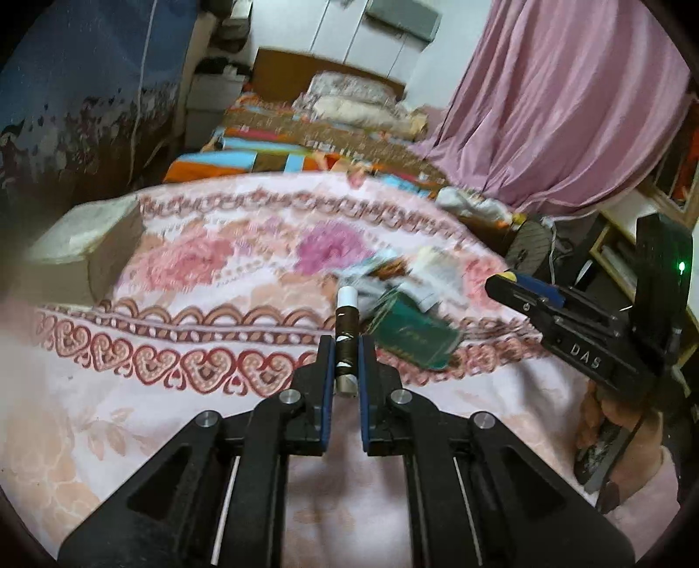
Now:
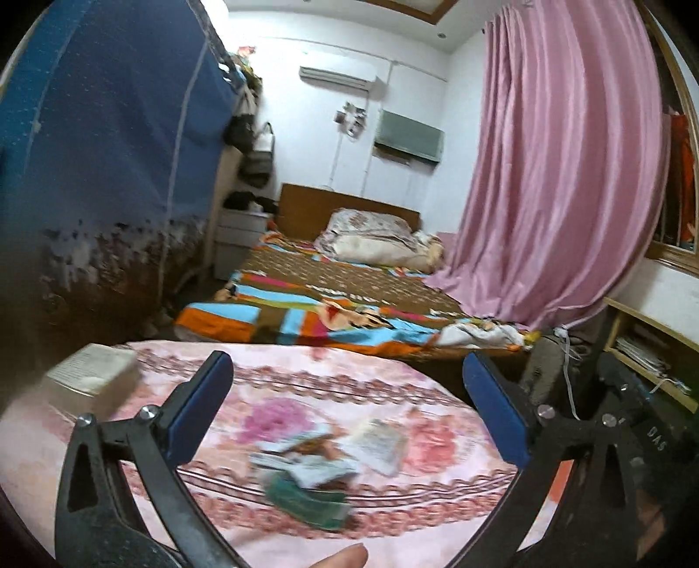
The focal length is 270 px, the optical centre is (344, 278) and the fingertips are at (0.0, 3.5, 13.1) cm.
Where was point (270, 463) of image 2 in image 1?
[366, 288]
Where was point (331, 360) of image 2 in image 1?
[371, 188]
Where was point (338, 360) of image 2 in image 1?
[378, 189]
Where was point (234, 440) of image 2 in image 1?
[294, 273]
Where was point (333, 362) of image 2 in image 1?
[374, 190]
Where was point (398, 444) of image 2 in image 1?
[461, 276]
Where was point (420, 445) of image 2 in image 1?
[474, 281]
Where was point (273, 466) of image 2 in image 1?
[369, 291]
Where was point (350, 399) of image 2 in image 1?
[400, 228]
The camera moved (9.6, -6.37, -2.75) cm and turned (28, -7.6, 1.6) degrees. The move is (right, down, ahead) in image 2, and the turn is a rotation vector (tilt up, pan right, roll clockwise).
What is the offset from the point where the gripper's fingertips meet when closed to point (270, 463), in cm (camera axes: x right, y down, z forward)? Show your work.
Match in image 1: (366, 288)
Lens distortion: too large to triangulate
Depth by eye ≈ 17.1 cm
Right of the camera ≈ -5.9 cm
Down from the camera ≈ 14.7 cm
Offset = (right, down, depth) - fingertips = (-5.9, 14.7, 17.1) - (0.0, 3.5, 13.1) = (-5.9, 11.2, 4.0) cm
Between the fingers? no
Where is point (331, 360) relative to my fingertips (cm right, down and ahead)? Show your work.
Match in image 1: (371, 188)
Lens distortion: small
Without the rotation = (371, 188) rotated by (-28, 7.6, -1.6) degrees = (406, 322)
Parallax in x = 406 - 331 = 75 px
Pixels from centre = 406 - 344 = 62 px
Depth = (focal length * move right - pixels from centre * move ahead) / parallax = (270 * 9.6 - 62 * (-2.75)) / 75 = (2592 - (-170.5)) / 75 = 2762.5 / 75 = 36.8 cm
Right of the camera ≈ -1.9 cm
Down from the camera ≈ 11.6 cm
Offset = (right, down, depth) - fingertips = (-1.9, 11.6, 36.8) - (0.0, 3.5, 13.1) = (-1.9, 8.1, 23.7) cm
Between the fingers? no
